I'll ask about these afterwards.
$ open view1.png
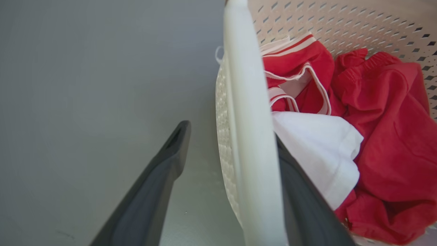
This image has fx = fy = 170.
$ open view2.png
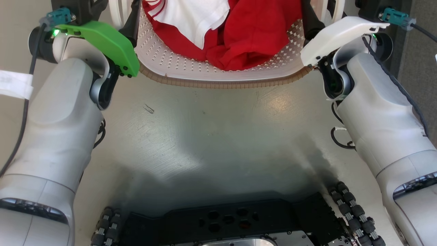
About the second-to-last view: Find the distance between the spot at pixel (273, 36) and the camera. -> 5.8 inches
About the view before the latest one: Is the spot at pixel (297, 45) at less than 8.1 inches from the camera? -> Yes
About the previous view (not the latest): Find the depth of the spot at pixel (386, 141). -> 5.6 inches
